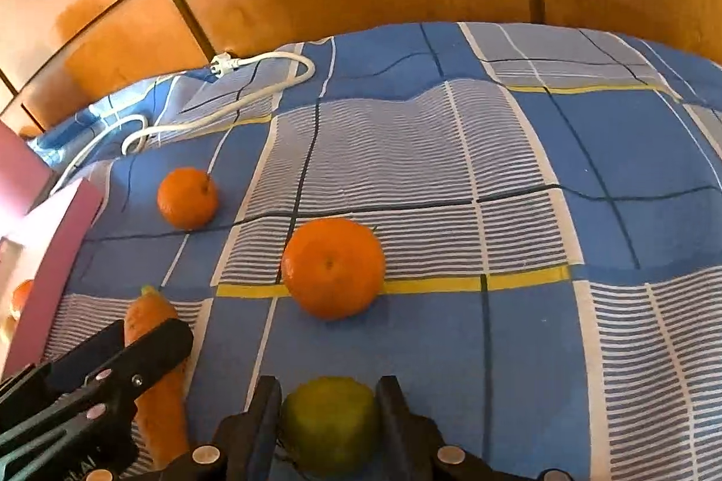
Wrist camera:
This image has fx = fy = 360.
After applying np.flipud to the image, which would appear lower, the large orange mandarin at (333, 260) or the carrot at (160, 406)?
(1) the carrot (2) the large orange mandarin
2
Sweeping the green round fruit at (329, 422) away from the carrot at (160, 406) means moving it which way in the image, right or left?
(1) left (2) right
2
Sweeping the gripper from the image's right edge toward its left edge, which object does it meet first, the carrot at (160, 406) or the green round fruit at (329, 422)?
(1) the green round fruit (2) the carrot
1
